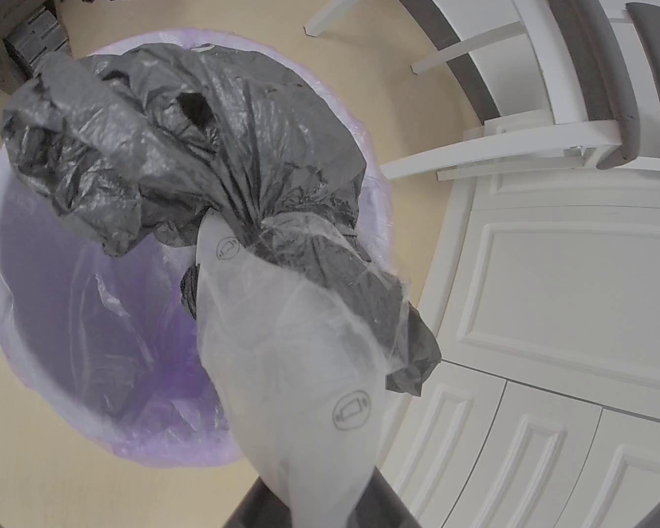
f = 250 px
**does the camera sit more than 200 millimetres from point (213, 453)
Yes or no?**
No

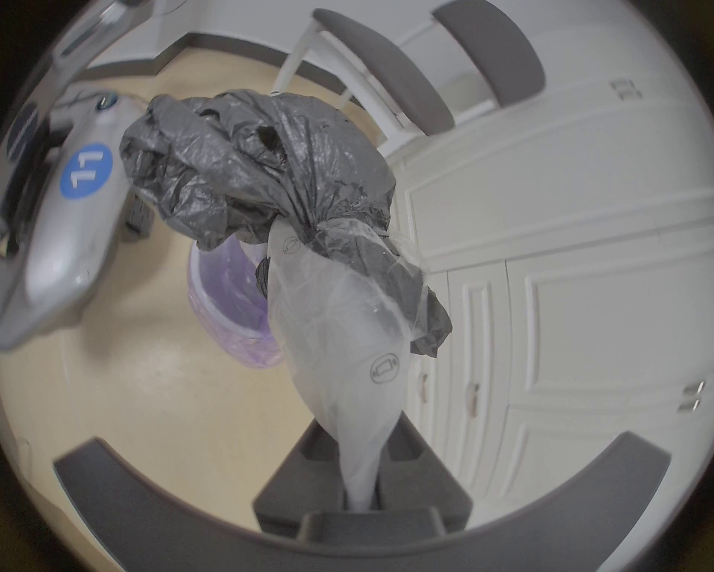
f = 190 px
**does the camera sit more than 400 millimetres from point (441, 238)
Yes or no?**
Yes

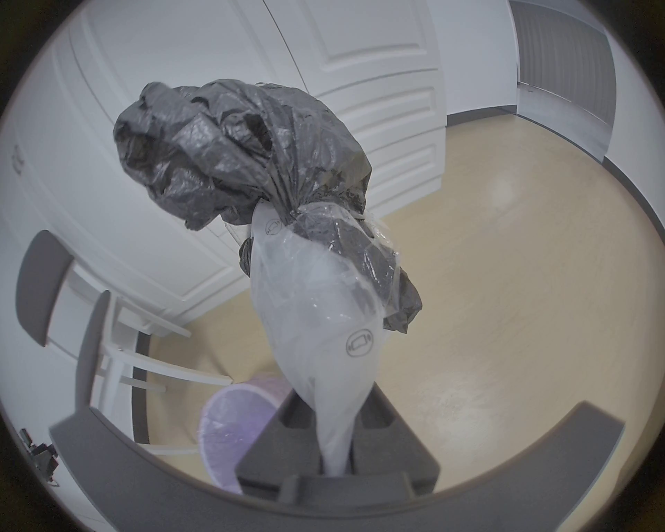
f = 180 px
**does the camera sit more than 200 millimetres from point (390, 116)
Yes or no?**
Yes

